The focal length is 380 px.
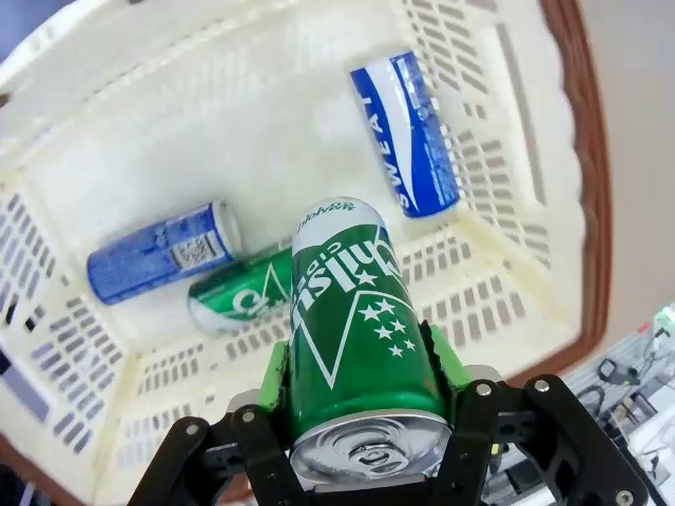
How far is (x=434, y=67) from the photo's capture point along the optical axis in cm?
25.0

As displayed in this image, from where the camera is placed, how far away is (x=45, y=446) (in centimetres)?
19.1

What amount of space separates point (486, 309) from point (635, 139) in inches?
13.38

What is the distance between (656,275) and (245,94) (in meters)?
0.619

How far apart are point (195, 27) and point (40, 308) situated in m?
0.251

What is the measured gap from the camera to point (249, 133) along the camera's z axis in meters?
0.293

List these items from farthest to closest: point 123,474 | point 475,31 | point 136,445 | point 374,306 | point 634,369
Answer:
point 634,369 → point 136,445 → point 123,474 → point 475,31 → point 374,306

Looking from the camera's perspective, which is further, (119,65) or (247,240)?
(247,240)

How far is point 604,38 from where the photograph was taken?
0.295m

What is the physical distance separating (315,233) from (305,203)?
6.37 inches

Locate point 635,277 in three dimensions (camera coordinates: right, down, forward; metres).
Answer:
(0.429, 0.011, 0.449)

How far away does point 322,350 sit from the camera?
0.116 meters

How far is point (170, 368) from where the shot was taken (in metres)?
0.329

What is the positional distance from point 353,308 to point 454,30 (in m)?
0.182

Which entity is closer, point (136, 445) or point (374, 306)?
point (374, 306)

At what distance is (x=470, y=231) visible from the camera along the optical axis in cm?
32.3

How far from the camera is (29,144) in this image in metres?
0.210

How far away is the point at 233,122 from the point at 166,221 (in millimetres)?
98

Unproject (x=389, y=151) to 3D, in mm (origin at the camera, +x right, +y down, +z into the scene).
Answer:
(34, -93, 284)

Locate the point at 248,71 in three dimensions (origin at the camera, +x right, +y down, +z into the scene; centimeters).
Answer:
(-7.7, -15.9, 26.9)

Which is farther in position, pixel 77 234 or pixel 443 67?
pixel 77 234

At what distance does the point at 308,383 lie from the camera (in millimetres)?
110

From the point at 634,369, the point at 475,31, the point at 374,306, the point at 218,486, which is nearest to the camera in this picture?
the point at 218,486
